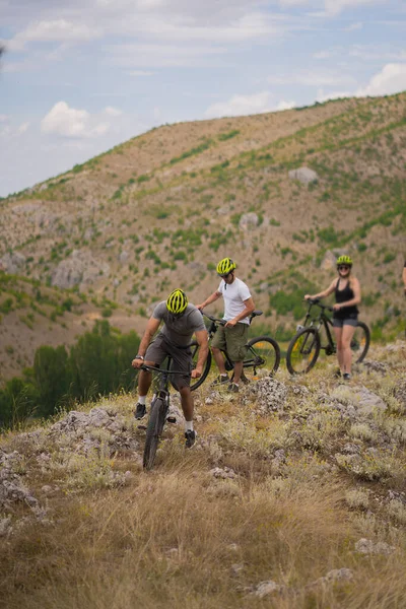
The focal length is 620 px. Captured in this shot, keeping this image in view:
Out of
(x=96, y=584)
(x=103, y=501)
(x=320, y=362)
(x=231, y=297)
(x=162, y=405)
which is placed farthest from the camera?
(x=320, y=362)

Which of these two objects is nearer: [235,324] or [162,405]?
[162,405]

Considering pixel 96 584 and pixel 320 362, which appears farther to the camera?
pixel 320 362

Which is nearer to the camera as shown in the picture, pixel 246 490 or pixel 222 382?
pixel 246 490

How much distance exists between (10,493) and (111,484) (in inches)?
36.0

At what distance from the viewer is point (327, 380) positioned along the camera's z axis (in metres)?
10.3

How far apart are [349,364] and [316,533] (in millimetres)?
5480

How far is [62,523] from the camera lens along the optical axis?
517 centimetres

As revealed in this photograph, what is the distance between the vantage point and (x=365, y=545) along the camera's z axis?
501cm

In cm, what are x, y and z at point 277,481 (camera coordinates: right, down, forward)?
(72, 171, 600)

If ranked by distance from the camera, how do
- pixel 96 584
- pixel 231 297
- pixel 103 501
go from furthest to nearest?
pixel 231 297 > pixel 103 501 > pixel 96 584

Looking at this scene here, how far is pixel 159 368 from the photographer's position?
6.61m

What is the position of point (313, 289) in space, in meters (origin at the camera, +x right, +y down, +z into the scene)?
(12.93, -1.73, 73.06)

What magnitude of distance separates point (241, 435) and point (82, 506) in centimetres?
235

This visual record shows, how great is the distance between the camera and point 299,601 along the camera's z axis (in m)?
4.07

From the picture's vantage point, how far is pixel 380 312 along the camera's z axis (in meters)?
57.7

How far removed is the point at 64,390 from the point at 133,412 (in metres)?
38.5

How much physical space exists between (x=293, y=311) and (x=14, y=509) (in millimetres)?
64018

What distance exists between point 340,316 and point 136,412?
4356mm

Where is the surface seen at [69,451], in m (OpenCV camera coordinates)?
(-1.44, 1.59, 6.73)

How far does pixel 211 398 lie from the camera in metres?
8.73

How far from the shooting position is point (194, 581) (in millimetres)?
4414

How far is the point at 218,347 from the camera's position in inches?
351
